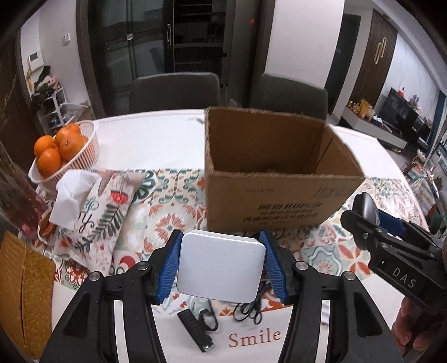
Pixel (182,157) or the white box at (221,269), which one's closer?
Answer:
the white box at (221,269)
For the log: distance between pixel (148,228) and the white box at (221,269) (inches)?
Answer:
roughly 8.8in
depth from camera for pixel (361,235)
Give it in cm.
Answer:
roughly 10.2cm
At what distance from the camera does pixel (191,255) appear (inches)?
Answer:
roughly 3.8in
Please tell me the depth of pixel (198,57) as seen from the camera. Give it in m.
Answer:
roughly 2.335m
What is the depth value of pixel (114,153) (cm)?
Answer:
roughly 39.6cm
